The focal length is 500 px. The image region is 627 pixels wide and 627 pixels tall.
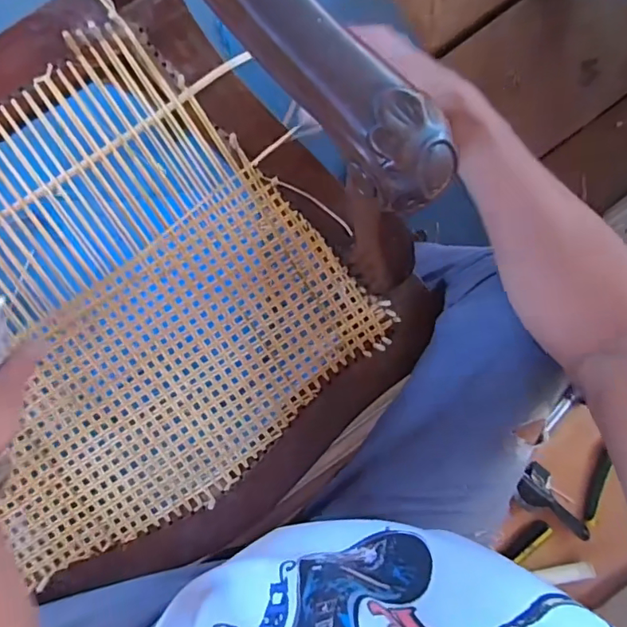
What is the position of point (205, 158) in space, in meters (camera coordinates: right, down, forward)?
(-0.110, -0.154, 0.517)

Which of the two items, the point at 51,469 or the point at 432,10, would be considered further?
the point at 432,10

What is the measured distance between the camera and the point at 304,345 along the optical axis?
53.5cm

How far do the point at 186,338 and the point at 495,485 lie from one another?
33.7 cm

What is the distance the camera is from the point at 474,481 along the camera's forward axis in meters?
0.47

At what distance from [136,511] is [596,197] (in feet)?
3.33

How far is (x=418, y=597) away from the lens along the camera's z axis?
0.31m

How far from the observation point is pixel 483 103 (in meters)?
0.40

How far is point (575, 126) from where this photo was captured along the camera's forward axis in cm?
99.4

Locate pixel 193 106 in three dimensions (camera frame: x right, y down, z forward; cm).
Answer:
(-11.9, -20.2, 51.2)

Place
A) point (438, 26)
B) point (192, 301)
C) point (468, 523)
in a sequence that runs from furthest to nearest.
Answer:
1. point (438, 26)
2. point (192, 301)
3. point (468, 523)

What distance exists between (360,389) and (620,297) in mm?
286

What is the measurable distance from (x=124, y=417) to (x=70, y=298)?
132 millimetres

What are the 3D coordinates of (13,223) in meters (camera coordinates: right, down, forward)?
(-0.293, -0.086, 0.492)

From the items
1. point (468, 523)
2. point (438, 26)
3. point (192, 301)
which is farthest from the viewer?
point (438, 26)

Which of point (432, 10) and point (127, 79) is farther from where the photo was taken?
point (432, 10)

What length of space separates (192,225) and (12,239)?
17.4cm

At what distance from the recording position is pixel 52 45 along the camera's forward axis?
1.614 feet

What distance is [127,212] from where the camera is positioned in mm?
506

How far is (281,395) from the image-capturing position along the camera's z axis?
535mm

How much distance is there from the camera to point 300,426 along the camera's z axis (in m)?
0.56

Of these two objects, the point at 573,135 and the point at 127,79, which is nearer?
the point at 127,79

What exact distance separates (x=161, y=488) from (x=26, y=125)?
15.18 inches
